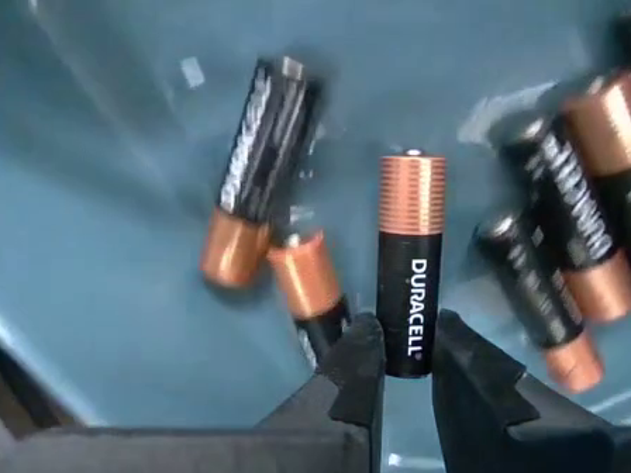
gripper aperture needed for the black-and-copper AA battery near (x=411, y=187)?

1.3 cm

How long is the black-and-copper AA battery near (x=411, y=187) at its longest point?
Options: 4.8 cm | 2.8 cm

4.8 cm

